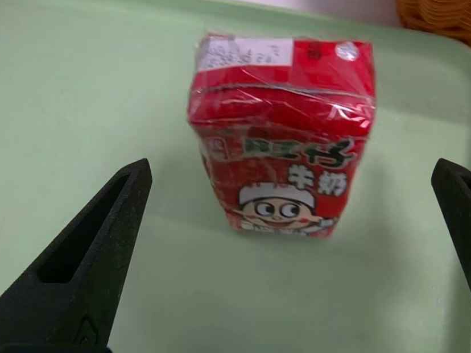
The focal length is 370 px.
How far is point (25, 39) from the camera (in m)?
0.226
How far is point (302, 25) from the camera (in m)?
0.209
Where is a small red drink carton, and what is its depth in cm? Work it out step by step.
Pixel: (284, 134)
Endpoints: (195, 132), (366, 140)
Apparent size = sqrt((366 - 195)^2 + (140 - 132)^2) = 171 px
Real size ≈ 4.4 cm
Distance = focal length * real size / apparent size = 370 * 4.4 / 171 = 9.5 cm
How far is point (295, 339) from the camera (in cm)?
15.6
